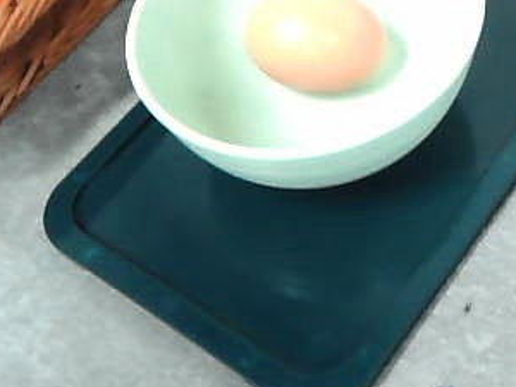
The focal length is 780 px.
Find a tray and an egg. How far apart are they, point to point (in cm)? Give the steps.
Tray: pixel (301, 286), depth: about 29.9 cm
Egg: pixel (317, 40), depth: about 31.0 cm
Difference in the image plane: about 9.8 cm
Depth difference = 31.0 - 29.9 = 1.1 cm
Distance = sqrt(difference in the image plane^2 + depth difference^2) = sqrt(9.8^2 + 1.1^2) = 9.9 cm
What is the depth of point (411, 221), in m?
0.306
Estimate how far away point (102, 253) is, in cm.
31.7
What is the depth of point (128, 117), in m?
0.354
